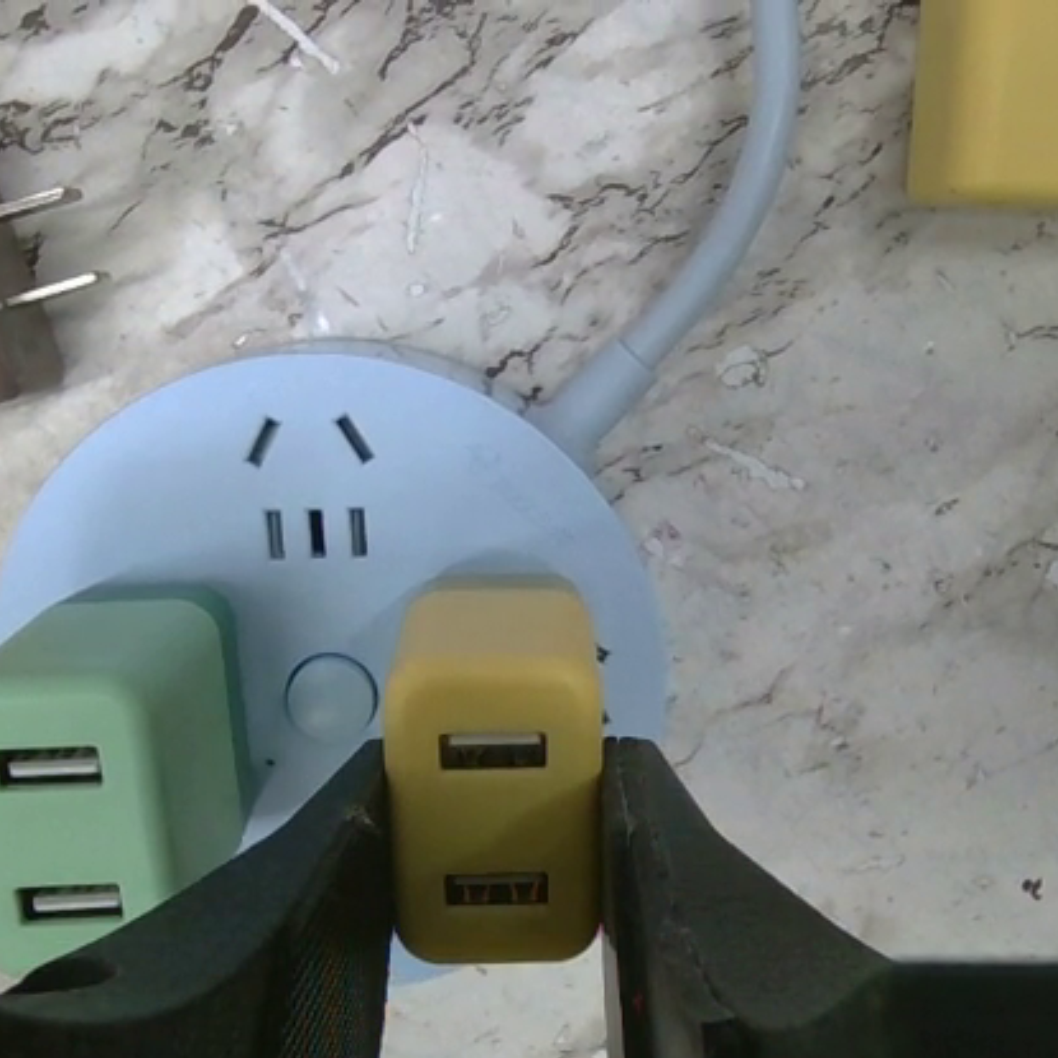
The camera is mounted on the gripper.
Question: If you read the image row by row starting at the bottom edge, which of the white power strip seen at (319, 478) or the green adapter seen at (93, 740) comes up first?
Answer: the green adapter

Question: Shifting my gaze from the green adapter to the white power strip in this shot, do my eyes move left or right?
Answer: right

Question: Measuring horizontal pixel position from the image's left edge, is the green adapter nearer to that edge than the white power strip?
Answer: yes

